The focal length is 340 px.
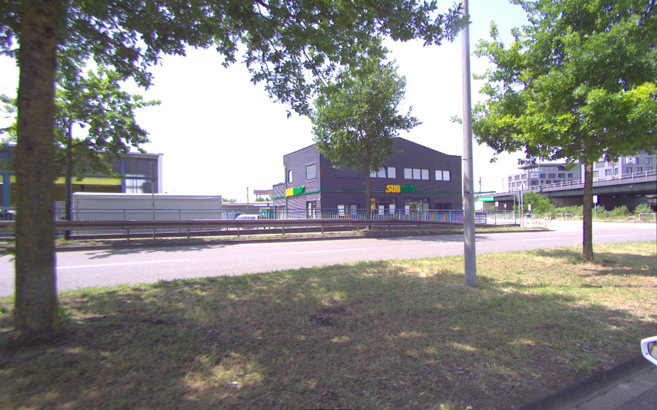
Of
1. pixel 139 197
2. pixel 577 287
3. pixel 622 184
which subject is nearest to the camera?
pixel 577 287

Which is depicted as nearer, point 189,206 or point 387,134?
point 189,206

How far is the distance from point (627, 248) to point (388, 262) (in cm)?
924

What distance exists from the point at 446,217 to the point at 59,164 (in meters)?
21.5

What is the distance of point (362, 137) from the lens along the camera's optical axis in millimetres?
16504

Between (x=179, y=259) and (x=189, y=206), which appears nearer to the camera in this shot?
(x=179, y=259)

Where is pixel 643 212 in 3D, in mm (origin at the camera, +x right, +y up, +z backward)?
(50020, -800, -54020)

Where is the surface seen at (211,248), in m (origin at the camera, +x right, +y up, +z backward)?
(-3.81, -1.26, -10.72)

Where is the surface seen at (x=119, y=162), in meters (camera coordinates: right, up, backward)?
(-15.21, 3.13, -24.29)

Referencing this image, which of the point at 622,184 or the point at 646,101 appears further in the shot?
the point at 622,184

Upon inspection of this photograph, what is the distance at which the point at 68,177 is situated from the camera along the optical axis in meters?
22.9

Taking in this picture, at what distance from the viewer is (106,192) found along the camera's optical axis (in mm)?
14805

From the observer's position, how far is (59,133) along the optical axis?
37.7 ft

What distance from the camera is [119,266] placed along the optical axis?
766cm

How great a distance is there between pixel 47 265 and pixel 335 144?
1183 centimetres

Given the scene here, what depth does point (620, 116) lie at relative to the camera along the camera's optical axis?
6.43 m

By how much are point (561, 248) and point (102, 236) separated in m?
15.4

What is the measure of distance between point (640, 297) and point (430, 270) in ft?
10.4

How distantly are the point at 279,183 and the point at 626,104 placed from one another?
30570 mm

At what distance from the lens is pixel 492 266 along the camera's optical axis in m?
7.88

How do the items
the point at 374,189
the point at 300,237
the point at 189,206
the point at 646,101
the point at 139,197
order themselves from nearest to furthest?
the point at 646,101, the point at 300,237, the point at 139,197, the point at 189,206, the point at 374,189

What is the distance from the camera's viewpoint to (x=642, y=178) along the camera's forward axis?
58505 millimetres

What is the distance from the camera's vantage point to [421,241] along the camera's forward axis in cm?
1362
